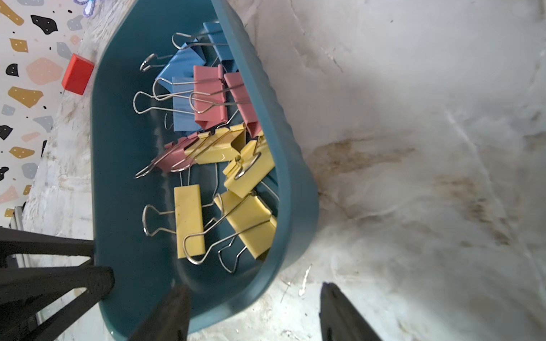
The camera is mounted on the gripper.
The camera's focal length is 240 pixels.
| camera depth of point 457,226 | 12.2 cm |
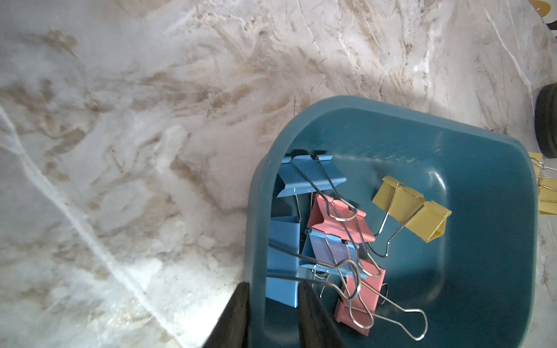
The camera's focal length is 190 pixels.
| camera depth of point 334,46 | 16.7 cm |
